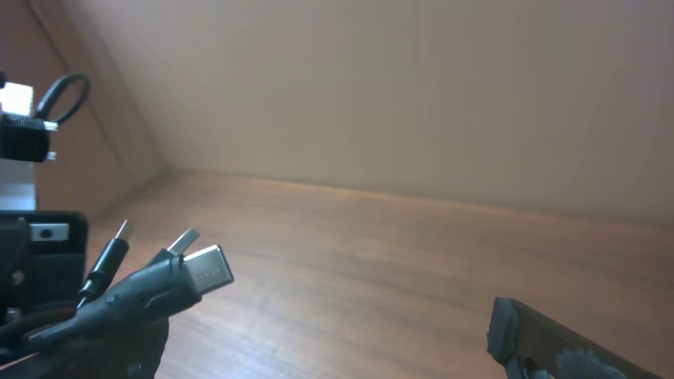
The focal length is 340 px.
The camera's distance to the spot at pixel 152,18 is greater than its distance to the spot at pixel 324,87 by 10.4 cm.
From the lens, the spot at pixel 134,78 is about 91.2 cm away.
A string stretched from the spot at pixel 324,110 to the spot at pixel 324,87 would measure 4.6 cm.
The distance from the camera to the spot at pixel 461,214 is 61.1 cm.
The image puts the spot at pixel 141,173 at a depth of 100.4 cm.
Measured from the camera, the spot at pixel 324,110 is 68.5 cm away.
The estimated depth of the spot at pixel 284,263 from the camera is 59.9 cm.
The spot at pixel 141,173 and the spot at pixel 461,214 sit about 89.3 cm from each other.
